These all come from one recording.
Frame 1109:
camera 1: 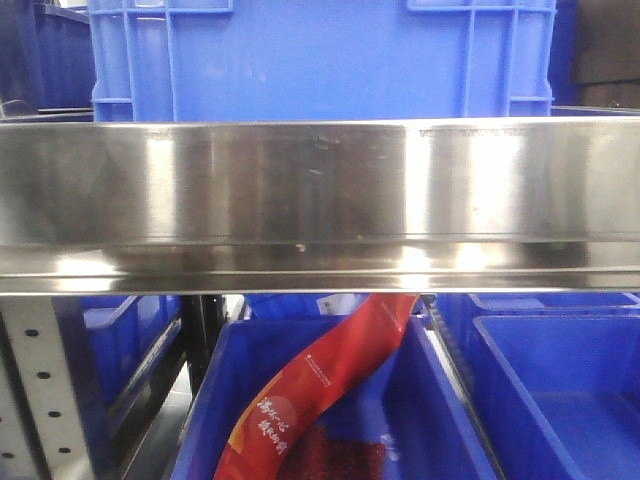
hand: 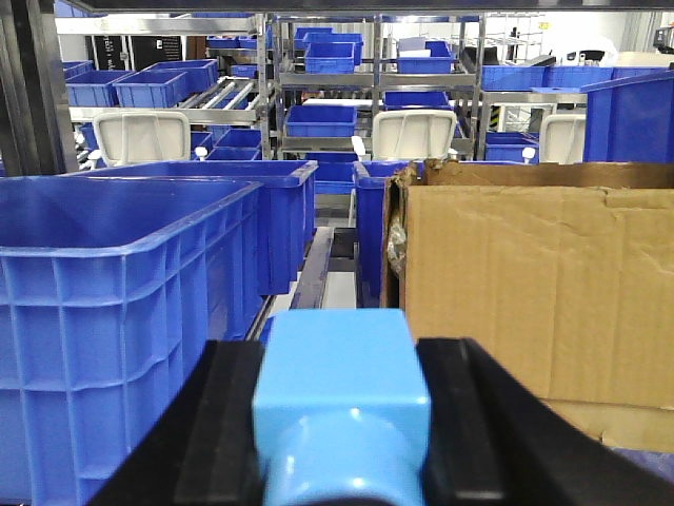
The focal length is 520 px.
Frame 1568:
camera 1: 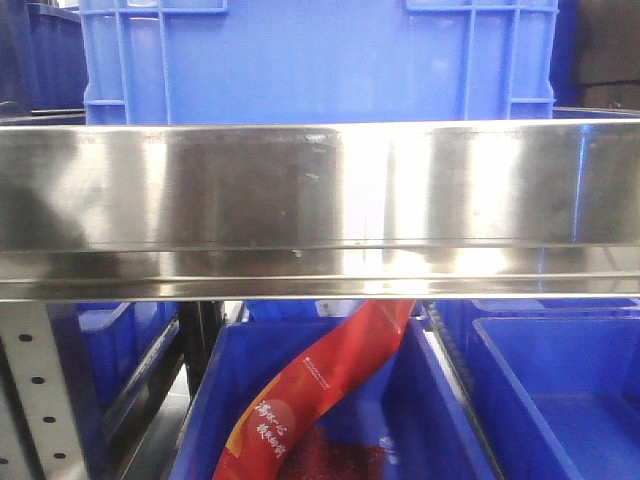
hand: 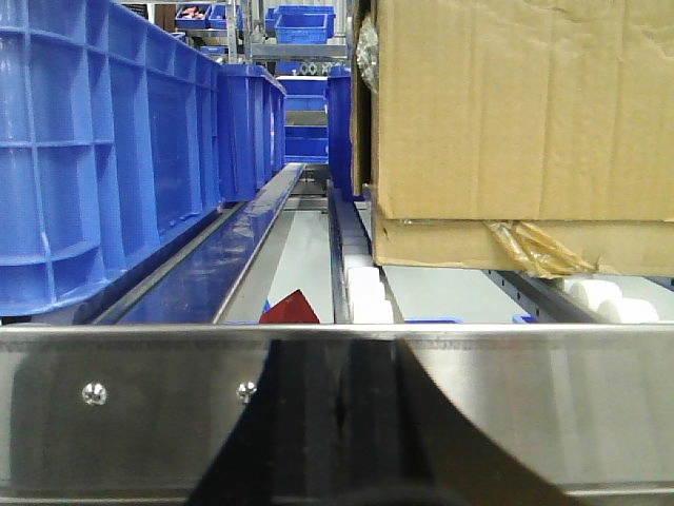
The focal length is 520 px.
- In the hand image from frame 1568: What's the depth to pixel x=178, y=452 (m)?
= 0.203
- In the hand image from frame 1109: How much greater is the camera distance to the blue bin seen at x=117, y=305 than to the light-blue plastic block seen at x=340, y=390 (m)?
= 0.202
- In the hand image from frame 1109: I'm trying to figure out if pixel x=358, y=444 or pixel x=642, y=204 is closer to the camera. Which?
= pixel x=358, y=444
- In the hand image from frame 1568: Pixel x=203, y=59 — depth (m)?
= 0.527
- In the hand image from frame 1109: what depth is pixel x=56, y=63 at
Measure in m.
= 0.824
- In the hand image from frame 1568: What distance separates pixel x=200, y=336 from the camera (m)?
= 0.206
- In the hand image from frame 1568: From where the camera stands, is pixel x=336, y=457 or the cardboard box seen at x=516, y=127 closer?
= pixel x=336, y=457
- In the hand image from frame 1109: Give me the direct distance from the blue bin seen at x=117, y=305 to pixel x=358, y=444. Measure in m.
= 0.244
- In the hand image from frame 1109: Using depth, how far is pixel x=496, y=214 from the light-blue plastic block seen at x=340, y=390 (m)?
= 0.285
